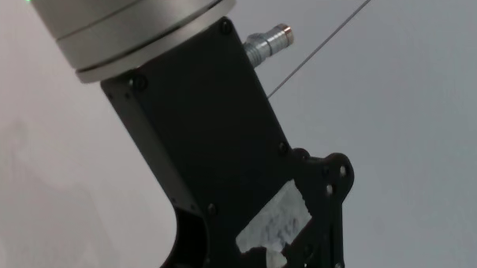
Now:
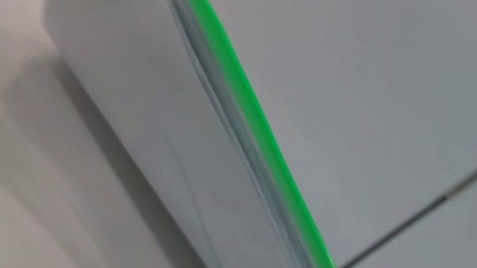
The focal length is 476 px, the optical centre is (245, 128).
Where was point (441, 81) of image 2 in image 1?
out of view
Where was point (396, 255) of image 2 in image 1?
out of view
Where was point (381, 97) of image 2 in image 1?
out of view
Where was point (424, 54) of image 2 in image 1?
out of view
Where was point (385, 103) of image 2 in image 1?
out of view
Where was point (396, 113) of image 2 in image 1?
out of view
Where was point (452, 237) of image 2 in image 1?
out of view
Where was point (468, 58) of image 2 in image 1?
out of view
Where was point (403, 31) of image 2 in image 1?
out of view
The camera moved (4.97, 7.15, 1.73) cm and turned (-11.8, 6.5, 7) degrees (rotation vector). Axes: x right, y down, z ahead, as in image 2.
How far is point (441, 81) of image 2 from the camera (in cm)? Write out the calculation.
Same point in image 1: out of view, so can't triangulate
Estimated depth ≈ 35.4 cm
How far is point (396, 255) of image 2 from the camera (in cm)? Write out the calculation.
Same point in image 1: out of view, so can't triangulate
Estimated depth ≈ 37.3 cm
